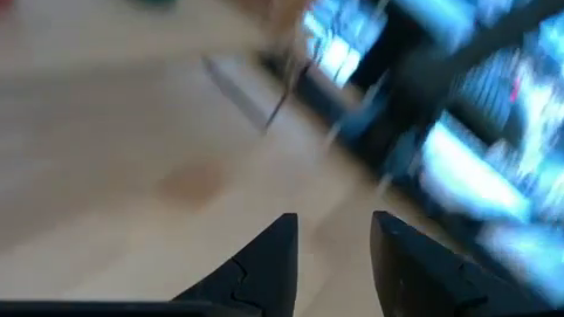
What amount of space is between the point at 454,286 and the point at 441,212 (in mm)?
530

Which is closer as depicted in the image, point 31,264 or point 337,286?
point 31,264

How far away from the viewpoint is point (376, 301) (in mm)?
391

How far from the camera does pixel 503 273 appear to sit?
1.720 ft

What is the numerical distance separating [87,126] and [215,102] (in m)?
0.17

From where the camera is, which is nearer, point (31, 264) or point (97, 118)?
point (31, 264)

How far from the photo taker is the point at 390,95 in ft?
1.78

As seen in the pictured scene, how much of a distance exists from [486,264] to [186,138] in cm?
45.5

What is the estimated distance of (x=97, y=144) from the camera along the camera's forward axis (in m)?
0.36

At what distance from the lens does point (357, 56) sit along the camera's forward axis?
3.130 ft

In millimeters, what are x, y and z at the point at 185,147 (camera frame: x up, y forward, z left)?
(11, 418, 104)

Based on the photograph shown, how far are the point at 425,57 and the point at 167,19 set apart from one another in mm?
368

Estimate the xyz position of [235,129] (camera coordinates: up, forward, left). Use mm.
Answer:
(36, 483, 58)

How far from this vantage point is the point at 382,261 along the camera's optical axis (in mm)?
91

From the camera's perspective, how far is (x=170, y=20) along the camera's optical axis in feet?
0.96

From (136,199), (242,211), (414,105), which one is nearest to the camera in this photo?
(136,199)

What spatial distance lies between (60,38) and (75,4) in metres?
0.04

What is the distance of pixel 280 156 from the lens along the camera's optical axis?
19.14 inches

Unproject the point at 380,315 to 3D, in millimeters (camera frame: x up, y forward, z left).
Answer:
(-162, 381, -102)

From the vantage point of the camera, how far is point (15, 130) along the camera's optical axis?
0.33 m

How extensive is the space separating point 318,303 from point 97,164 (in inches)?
9.52

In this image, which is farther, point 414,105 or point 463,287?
point 414,105

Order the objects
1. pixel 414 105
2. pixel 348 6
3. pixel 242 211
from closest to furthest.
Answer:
pixel 242 211
pixel 414 105
pixel 348 6
